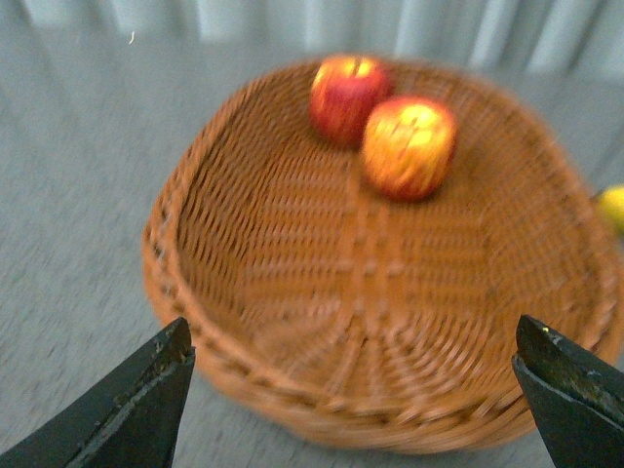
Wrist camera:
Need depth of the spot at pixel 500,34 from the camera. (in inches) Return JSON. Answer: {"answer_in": 21}
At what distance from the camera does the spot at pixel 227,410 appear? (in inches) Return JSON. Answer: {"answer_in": 8}
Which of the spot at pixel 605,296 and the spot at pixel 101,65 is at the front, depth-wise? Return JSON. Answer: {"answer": "spot at pixel 605,296"}
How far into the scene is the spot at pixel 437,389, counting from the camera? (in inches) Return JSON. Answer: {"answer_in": 8}
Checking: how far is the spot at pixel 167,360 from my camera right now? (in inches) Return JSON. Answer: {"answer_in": 3}
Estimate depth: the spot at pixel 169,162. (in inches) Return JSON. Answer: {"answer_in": 15}
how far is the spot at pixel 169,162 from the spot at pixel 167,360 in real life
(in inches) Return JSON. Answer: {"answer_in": 13}
